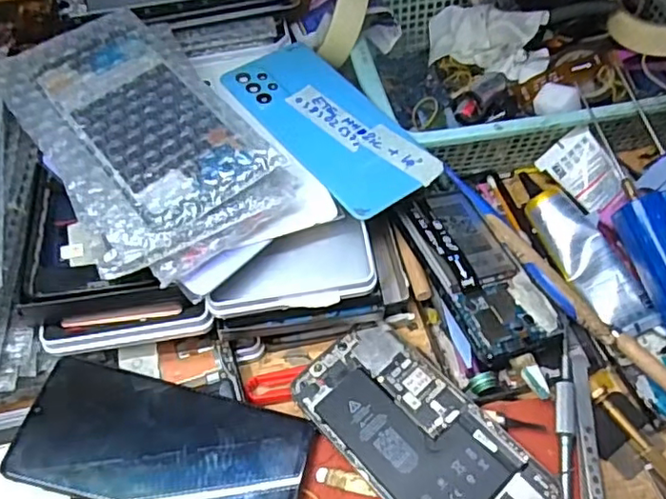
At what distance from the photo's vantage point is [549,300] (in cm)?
38.9

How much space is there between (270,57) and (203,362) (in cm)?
21.5

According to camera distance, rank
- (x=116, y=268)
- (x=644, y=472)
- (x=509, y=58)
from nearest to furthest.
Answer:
1. (x=116, y=268)
2. (x=644, y=472)
3. (x=509, y=58)

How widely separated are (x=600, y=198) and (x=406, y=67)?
0.676ft

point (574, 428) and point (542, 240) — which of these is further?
point (542, 240)

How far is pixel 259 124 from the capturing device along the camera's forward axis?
38.6cm

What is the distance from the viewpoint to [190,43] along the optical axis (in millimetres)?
418

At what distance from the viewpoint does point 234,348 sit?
38.8 centimetres

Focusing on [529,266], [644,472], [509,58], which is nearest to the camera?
[644,472]

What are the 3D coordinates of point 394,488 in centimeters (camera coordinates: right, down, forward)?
(3.5, 13.4, 33.2)

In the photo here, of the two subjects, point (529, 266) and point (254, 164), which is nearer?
point (254, 164)

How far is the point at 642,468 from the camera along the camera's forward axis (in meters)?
0.346

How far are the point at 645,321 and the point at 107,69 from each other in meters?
0.374

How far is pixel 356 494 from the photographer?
0.341m

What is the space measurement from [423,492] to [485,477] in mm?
36

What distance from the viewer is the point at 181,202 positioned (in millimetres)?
309

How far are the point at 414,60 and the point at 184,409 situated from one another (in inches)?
14.16

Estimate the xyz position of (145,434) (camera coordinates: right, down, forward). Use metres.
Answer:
(-0.105, 0.104, 0.336)

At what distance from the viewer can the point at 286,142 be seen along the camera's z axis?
38.1 cm

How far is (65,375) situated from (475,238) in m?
0.274

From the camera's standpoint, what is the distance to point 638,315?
1.258 feet

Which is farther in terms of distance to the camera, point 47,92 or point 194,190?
point 47,92

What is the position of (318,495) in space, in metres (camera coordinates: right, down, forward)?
(-0.008, 0.142, 0.343)
